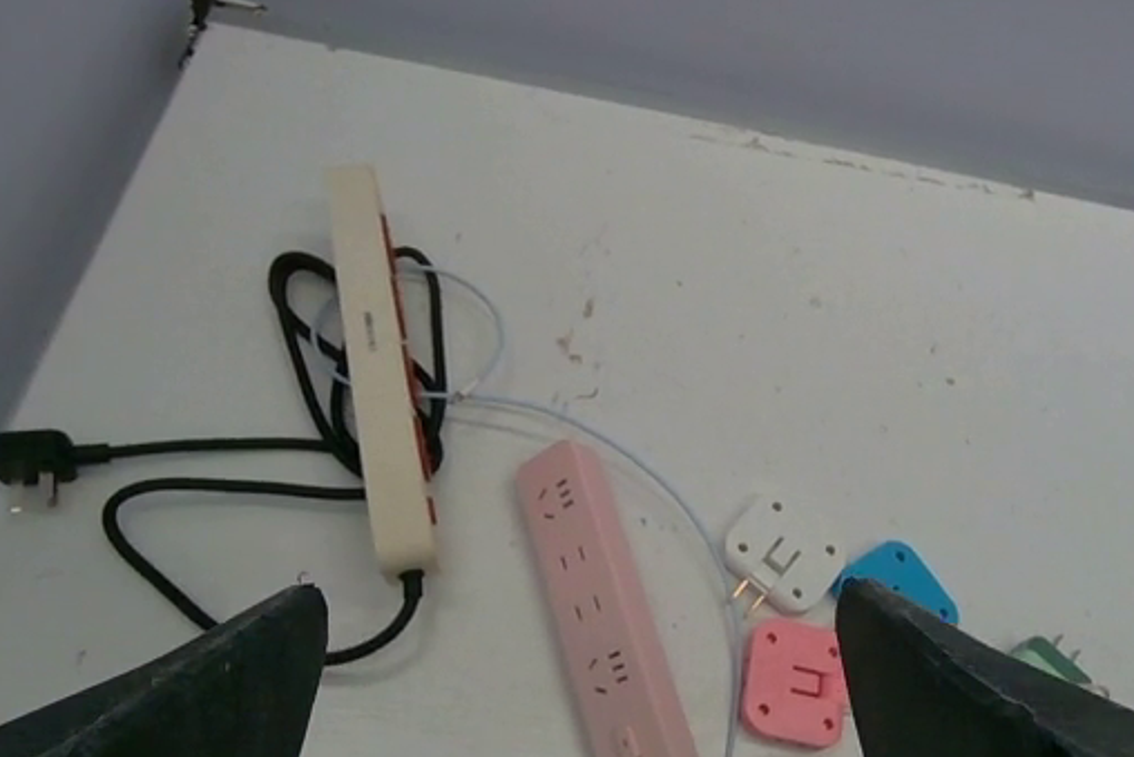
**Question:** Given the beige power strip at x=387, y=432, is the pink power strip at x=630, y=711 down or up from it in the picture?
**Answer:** down

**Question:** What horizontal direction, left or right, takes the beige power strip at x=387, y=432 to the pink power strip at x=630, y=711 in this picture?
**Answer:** right

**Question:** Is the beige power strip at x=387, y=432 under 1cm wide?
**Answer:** Nope

